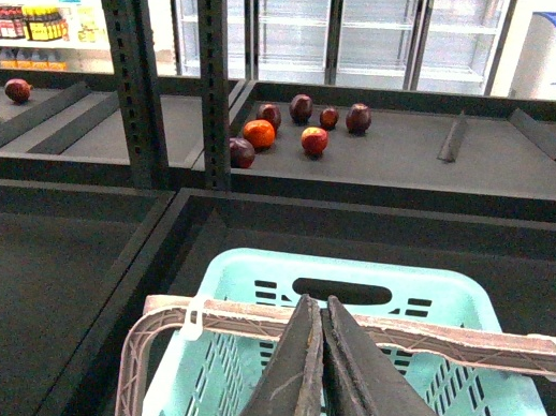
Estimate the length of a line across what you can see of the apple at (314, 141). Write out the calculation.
Actual size: about 8.5 cm
Endpoints: (314, 127), (314, 156)
Size in pixels = 156 - 127 = 29 px
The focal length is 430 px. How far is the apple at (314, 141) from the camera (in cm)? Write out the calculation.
Depth = focal length * actual size / size in pixels = 430 * 8.5 / 29 = 126.0 cm
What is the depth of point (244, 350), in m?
0.524
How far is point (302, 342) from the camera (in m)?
0.078
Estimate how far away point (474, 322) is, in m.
0.419
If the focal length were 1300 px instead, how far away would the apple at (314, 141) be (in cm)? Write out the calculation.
Depth = focal length * actual size / size in pixels = 1300 * 8.5 / 29 = 381.0 cm
